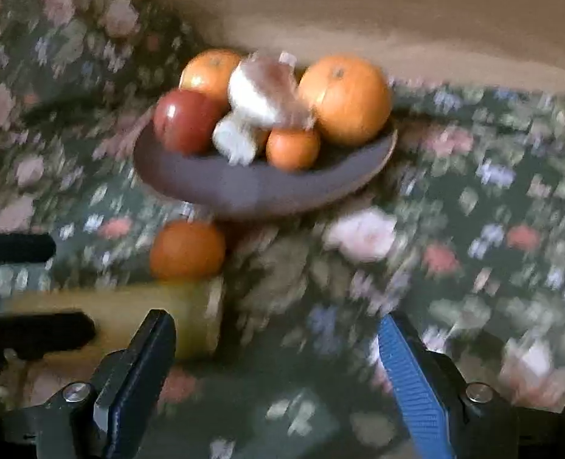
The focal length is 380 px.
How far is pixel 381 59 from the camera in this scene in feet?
1.168

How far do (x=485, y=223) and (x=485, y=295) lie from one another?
59 millimetres

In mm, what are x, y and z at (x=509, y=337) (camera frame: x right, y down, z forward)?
(105, 50, 145)

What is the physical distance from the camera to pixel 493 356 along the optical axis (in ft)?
0.458

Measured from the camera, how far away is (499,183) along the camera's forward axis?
233 mm

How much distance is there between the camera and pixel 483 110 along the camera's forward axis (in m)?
0.295

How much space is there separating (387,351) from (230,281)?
104mm

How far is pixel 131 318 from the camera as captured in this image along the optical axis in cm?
14.4

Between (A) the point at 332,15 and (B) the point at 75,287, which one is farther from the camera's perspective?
(A) the point at 332,15

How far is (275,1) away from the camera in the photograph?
0.343 meters

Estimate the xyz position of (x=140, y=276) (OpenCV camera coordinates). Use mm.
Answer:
(-79, 27, 199)

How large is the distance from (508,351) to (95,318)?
0.182 meters

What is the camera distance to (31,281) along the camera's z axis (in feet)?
0.653

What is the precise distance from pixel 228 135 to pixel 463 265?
16.8cm

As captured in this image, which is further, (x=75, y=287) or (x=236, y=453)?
(x=75, y=287)

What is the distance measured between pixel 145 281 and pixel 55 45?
0.930 feet

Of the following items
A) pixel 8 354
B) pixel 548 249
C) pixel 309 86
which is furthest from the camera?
pixel 309 86

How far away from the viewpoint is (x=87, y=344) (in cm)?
13.7

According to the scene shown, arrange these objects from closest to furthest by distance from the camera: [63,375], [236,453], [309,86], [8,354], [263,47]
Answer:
[8,354] < [236,453] < [63,375] < [309,86] < [263,47]

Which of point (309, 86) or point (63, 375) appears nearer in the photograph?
point (63, 375)

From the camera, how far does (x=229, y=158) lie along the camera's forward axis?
0.875 ft

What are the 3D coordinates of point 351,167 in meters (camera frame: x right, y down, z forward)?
(0.045, -0.041, 0.242)

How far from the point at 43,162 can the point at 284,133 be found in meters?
0.237
